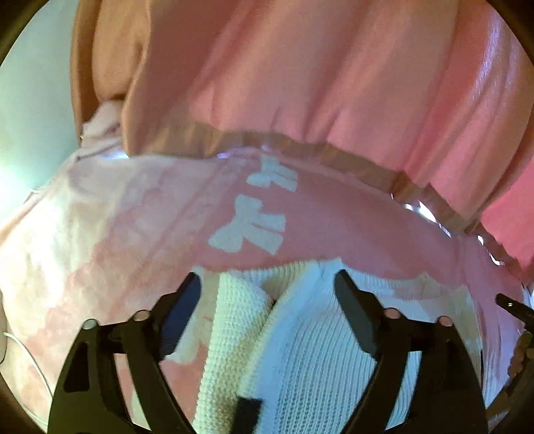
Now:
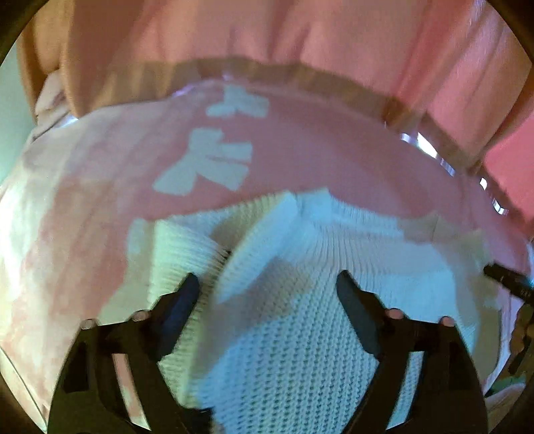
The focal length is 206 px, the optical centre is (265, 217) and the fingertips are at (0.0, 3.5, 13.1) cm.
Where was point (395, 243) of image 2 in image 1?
[389, 299]
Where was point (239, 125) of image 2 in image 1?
[275, 196]
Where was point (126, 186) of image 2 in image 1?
[183, 237]
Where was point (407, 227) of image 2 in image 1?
[400, 287]
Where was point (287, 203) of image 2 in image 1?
[314, 269]
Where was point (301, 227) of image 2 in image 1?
[321, 286]
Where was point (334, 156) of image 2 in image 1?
[348, 229]
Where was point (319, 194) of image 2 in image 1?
[334, 262]
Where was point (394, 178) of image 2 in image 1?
[395, 246]
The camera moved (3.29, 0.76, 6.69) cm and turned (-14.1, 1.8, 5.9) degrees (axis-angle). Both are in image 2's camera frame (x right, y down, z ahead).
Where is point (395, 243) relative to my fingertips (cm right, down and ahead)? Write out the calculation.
Match in image 1: (389, 299)
Lens distortion: too large to triangulate
Depth by eye ~ 18.7 cm
Right of the camera ~ 13.8 cm
Down from the camera ~ 2.8 cm
From the fingertips = (right, down, depth) - fingertips = (13.8, 2.8, 18.7) - (0.0, 3.5, 13.1) = (13.8, -0.7, 5.6) cm
If I closed now, would that point be between the fingertips? no
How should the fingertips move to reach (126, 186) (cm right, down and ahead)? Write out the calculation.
Match in image 1: (183, 237)
Lens distortion: too large to triangulate
Depth by eye ~ 17.6 cm
Right of the camera ~ -14.3 cm
Down from the camera ~ -3.2 cm
From the fingertips = (right, down, depth) - fingertips = (-14.3, -3.2, 17.6) - (0.0, 3.5, 13.1) = (-14.3, -6.7, 4.5) cm
If I closed now, would that point be between the fingertips? no
